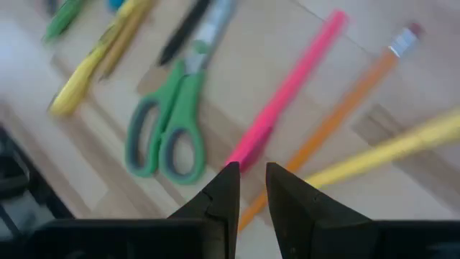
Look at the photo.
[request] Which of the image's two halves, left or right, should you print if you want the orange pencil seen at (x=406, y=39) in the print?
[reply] right
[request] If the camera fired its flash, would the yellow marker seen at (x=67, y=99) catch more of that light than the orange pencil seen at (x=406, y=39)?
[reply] no
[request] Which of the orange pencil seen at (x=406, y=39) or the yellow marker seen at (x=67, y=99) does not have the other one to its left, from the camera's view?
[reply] the yellow marker
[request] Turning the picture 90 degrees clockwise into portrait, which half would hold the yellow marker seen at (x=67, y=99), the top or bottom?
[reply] top
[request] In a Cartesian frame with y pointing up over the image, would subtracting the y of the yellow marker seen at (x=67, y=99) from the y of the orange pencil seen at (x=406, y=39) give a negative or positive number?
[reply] positive
